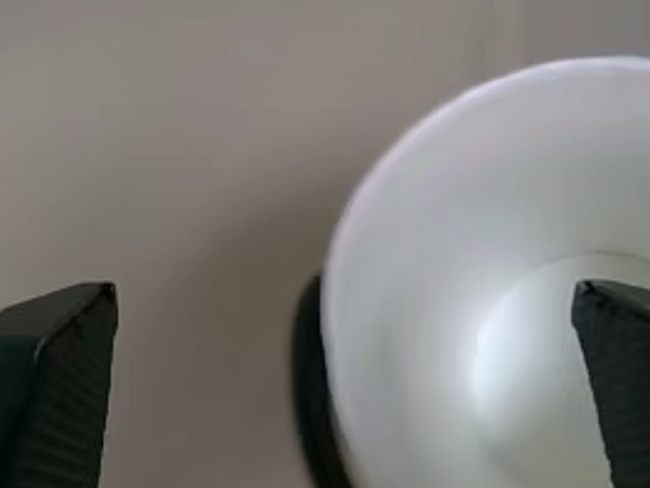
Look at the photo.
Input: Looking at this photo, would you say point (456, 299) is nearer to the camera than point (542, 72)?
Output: No
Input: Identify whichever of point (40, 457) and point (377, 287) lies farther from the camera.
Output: point (377, 287)
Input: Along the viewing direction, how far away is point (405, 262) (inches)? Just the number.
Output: 6.7
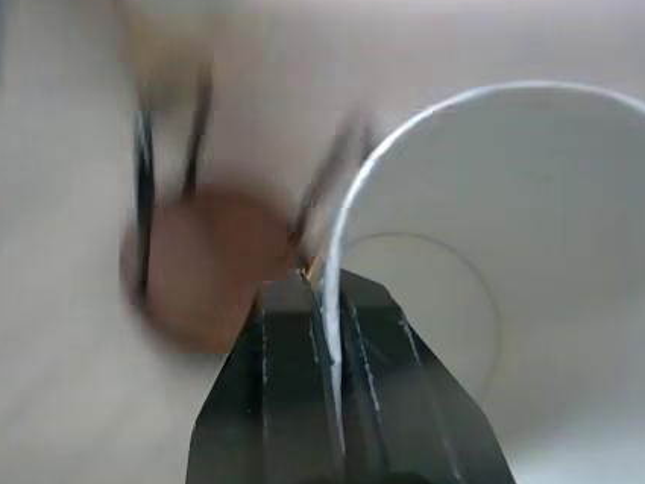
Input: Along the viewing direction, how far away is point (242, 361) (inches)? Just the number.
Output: 2.7
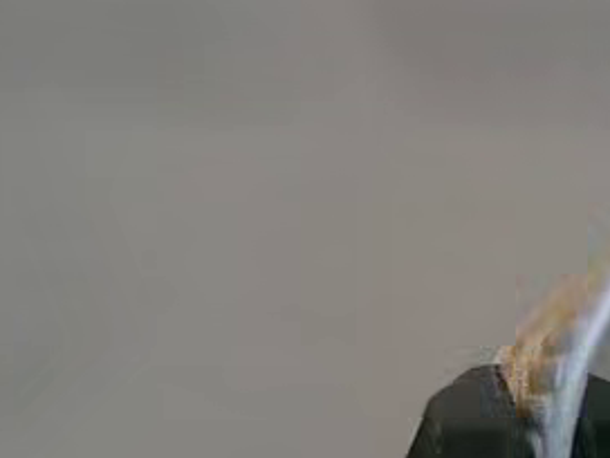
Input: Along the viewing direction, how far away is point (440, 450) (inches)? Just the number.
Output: 2.7
